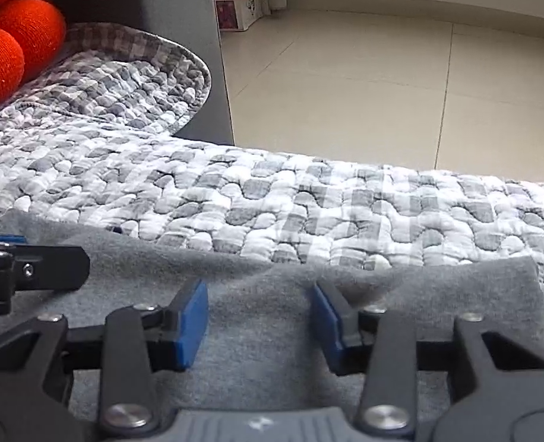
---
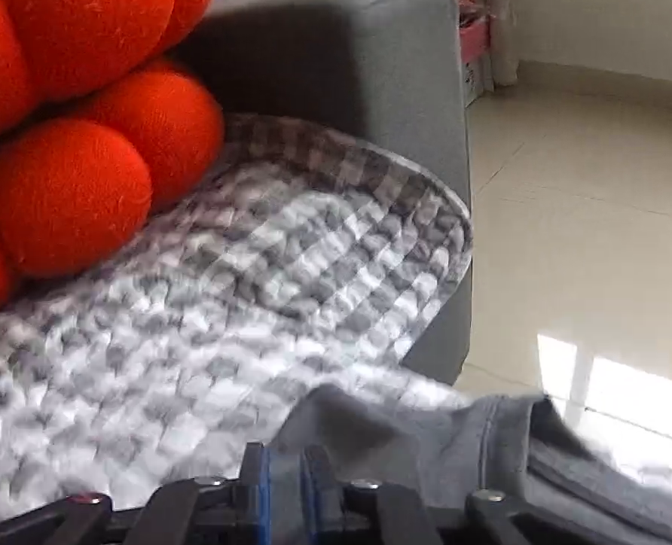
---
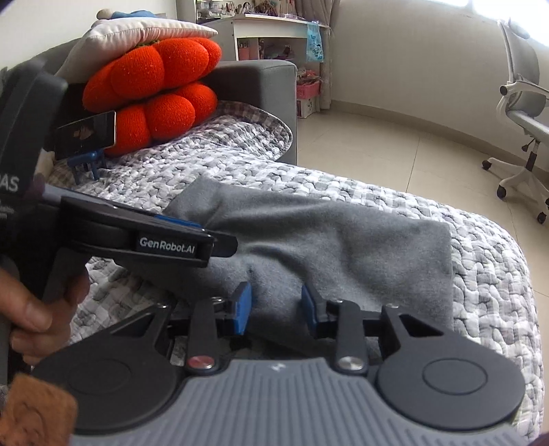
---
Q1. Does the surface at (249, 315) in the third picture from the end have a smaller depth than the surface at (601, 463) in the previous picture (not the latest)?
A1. yes

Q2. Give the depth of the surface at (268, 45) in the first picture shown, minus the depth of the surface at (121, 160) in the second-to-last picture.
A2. 124.0 centimeters

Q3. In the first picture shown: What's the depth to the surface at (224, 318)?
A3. ~14.3 centimeters

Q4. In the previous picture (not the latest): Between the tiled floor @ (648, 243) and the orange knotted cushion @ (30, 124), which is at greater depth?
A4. the tiled floor

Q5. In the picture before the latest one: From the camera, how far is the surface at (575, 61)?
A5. ~164.8 centimeters

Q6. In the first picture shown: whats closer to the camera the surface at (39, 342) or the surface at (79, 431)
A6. the surface at (79, 431)

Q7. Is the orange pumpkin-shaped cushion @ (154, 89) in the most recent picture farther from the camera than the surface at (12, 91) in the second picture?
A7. yes

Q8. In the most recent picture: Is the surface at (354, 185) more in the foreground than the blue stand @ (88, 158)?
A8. yes

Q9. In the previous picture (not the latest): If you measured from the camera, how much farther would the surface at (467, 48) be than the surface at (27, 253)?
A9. ~125.2 centimeters

